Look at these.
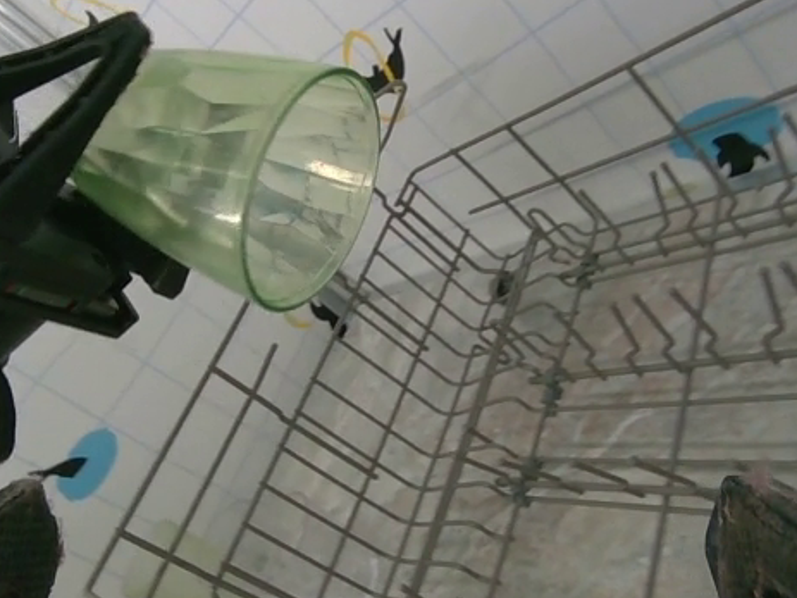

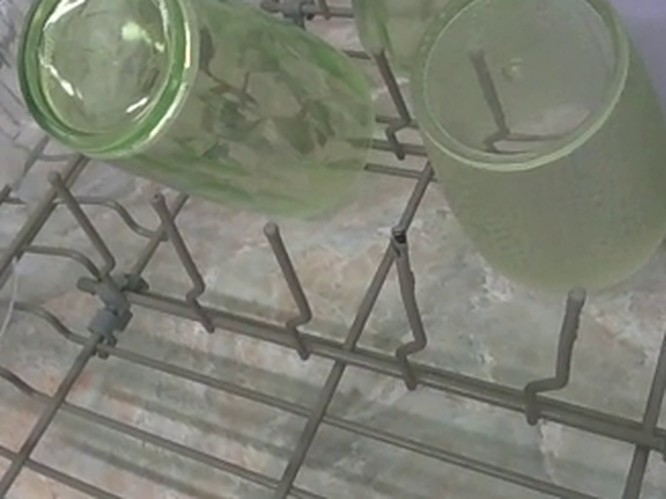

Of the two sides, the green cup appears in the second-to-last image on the left.
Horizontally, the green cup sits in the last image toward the left.
